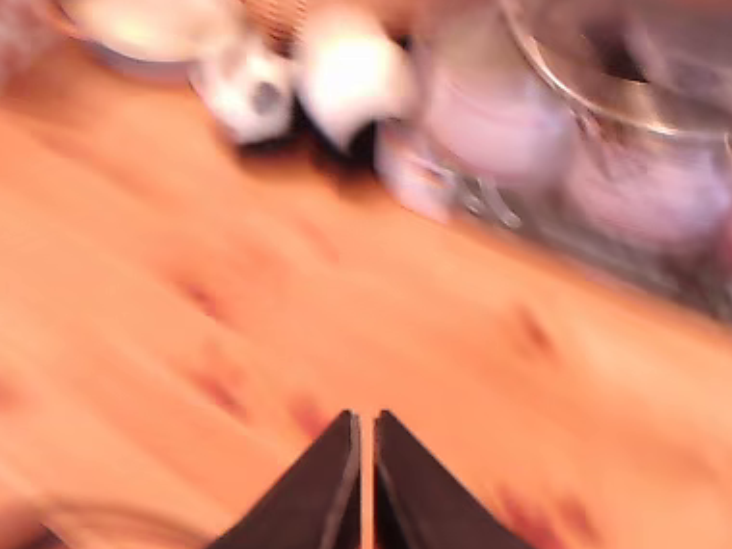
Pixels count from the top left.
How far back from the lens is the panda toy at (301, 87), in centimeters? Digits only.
62.1
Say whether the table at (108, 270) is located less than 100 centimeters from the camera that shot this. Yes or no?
yes
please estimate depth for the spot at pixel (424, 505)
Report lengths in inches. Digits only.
3.9
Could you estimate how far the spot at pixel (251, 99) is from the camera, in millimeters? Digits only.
620
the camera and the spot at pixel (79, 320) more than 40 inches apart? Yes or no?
no
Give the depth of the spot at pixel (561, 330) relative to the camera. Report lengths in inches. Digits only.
21.5
